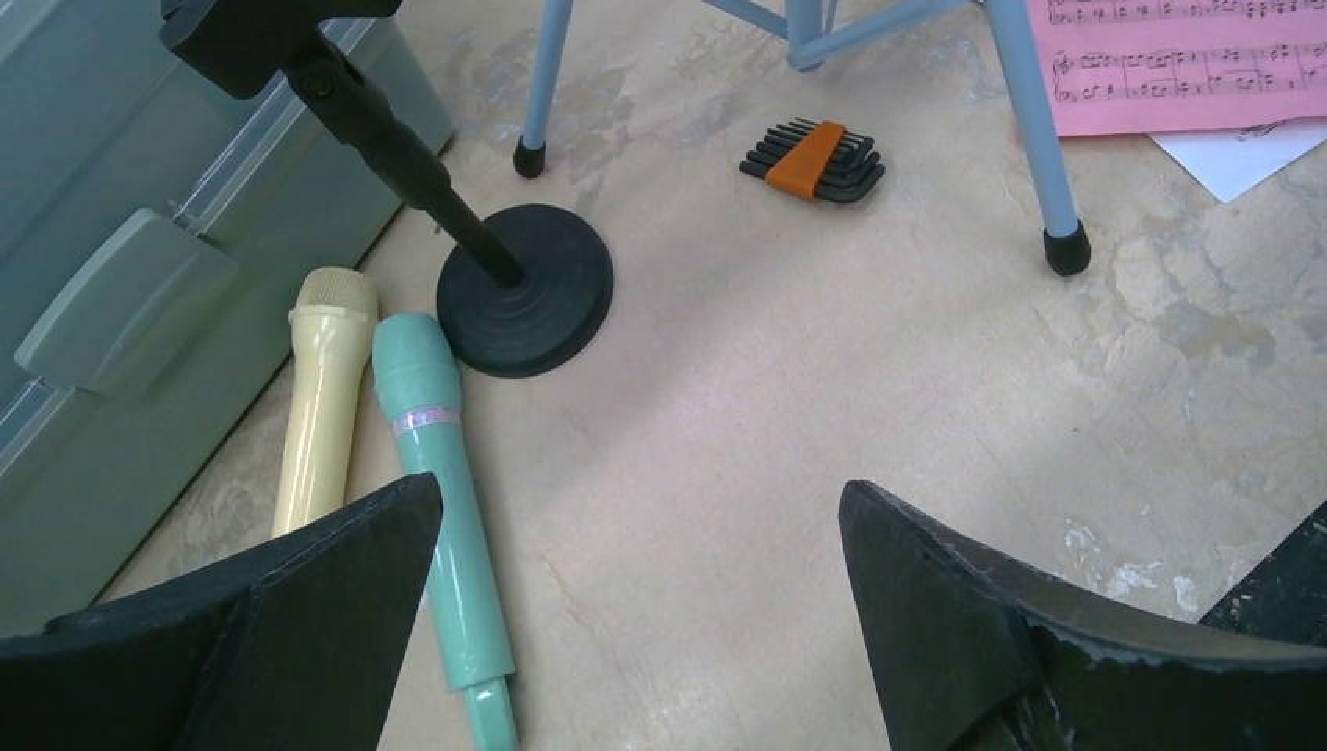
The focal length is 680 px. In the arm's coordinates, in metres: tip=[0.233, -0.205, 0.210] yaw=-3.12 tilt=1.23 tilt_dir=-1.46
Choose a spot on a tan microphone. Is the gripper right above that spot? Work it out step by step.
Tan microphone: pixel (334, 316)
Spot straight below the gripper: (756, 577)
Offset right in the image ≈ -0.229 m
Offset up in the image ≈ 0.143 m
Image right, in the arm's axes = (cos(yaw), sin(yaw)) = (cos(-3.12), sin(-3.12)) = (-1.000, -0.022)
Image up, in the arm's axes = (-sin(yaw), cos(yaw)) = (0.022, -1.000)
Move = offset right × image right + offset up × image up = -0.229 × (-1.000, -0.022) + 0.143 × (0.022, -1.000) = (0.232, -0.138) m
Goal = tip + move = (0.233, -0.205) + (0.232, -0.138) = (0.465, -0.343) m
Length of the move = √(0.232² + (-0.138)²) = 0.270 m
Lined up (within 0.02 m)? 0.270 ≥ 0.02, so no
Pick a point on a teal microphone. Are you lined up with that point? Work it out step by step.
Teal microphone: pixel (417, 376)
Spot straight below the gripper: (756, 577)
Offset right in the image ≈ -0.173 m
Offset up in the image ≈ 0.103 m
Image right, in the arm's axes = (cos(yaw), sin(yaw)) = (cos(-3.12), sin(-3.12)) = (-1.000, -0.022)
Image up, in the arm's axes = (-sin(yaw), cos(yaw)) = (0.022, -1.000)
Move = offset right × image right + offset up × image up = -0.173 × (-1.000, -0.022) + 0.103 × (0.022, -1.000) = (0.175, -0.099) m
Goal = tip + move = (0.233, -0.205) + (0.175, -0.099) = (0.408, -0.304) m
Length of the move = √(0.175² + (-0.099)²) = 0.201 m
Lined up (within 0.02 m)? 0.201 ≥ 0.02, so no
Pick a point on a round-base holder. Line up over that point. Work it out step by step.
Round-base holder: pixel (518, 329)
Spot straight below the gripper: (756, 577)
Offset right in the image ≈ -0.126 m
Offset up in the image ≈ 0.136 m
Image right, in the arm's axes = (cos(yaw), sin(yaw)) = (cos(-3.12), sin(-3.12)) = (-1.000, -0.022)
Image up, in the arm's axes = (-sin(yaw), cos(yaw)) = (0.022, -1.000)
Move = offset right × image right + offset up × image up = -0.126 × (-1.000, -0.022) + 0.136 × (0.022, -1.000) = (0.129, -0.133) m
Goal = tip + move = (0.233, -0.205) + (0.129, -0.133) = (0.362, -0.338) m
Length of the move = √(0.129² + (-0.133)²) = 0.185 m
Lined up to begin with (within 0.02 m)? 0.185 ≥ 0.02, so no
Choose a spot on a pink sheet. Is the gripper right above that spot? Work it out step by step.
Pink sheet: pixel (1158, 66)
Spot straight below the gripper: (756, 577)
Offset right in the image ≈ 0.231 m
Offset up in the image ≈ 0.257 m
Image right, in the arm's axes = (cos(yaw), sin(yaw)) = (cos(-3.12), sin(-3.12)) = (-1.000, -0.022)
Image up, in the arm's axes = (-sin(yaw), cos(yaw)) = (0.022, -1.000)
Move = offset right × image right + offset up × image up = 0.231 × (-1.000, -0.022) + 0.257 × (0.022, -1.000) = (-0.225, -0.262) m
Goal = tip + move = (0.233, -0.205) + (-0.225, -0.262) = (0.008, -0.467) m
Length of the move = √((-0.225)² + (-0.262)²) = 0.345 m
Lined up (within 0.02 m)? 0.345 ≥ 0.02, so no
